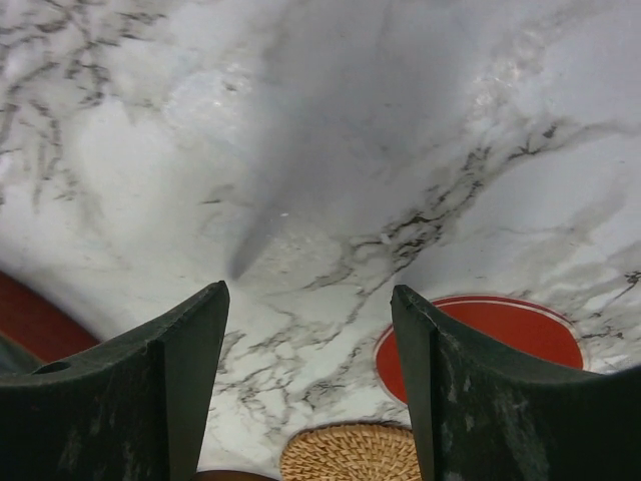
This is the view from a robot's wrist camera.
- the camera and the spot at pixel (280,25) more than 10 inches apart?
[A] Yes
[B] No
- B
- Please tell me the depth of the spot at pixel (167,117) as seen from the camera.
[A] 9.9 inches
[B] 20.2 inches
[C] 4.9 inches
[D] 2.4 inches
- C
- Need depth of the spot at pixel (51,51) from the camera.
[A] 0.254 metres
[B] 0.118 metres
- B
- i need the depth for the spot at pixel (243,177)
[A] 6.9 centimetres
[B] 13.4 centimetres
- B
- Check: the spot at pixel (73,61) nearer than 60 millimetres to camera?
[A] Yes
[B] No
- B
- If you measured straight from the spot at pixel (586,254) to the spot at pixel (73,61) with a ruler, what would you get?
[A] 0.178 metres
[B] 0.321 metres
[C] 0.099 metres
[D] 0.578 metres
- A
